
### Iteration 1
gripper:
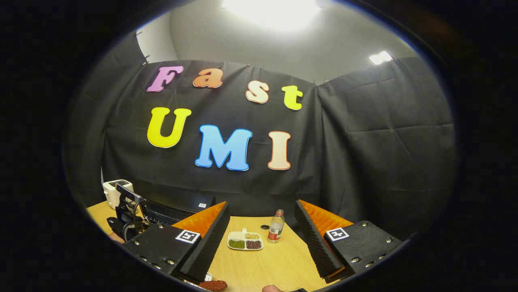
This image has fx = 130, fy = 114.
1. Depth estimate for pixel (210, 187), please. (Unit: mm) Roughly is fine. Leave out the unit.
698
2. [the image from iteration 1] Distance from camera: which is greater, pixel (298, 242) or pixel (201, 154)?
pixel (201, 154)
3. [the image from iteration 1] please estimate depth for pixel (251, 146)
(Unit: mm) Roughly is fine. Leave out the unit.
799

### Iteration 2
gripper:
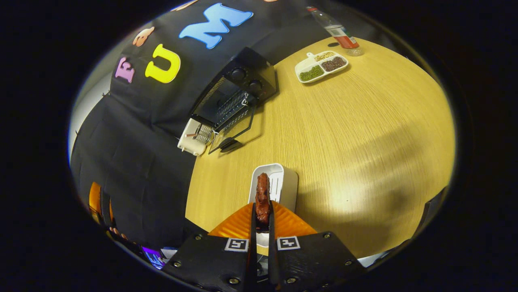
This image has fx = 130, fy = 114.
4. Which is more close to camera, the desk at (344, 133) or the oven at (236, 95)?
desk
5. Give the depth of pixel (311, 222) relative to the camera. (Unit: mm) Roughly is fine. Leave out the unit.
142
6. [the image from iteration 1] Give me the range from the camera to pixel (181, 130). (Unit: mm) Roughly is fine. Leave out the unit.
706
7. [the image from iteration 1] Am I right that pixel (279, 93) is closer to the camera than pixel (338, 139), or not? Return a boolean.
false
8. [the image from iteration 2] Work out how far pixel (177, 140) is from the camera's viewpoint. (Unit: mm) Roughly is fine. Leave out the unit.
1077
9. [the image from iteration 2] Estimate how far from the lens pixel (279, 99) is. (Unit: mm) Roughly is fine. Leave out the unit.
329
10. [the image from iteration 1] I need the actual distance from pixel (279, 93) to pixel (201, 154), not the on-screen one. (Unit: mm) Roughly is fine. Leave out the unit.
761
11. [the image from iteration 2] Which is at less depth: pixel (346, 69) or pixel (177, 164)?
pixel (346, 69)
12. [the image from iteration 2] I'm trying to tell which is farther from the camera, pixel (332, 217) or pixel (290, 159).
pixel (290, 159)
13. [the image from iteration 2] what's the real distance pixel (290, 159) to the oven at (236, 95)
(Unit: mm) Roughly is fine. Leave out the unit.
402
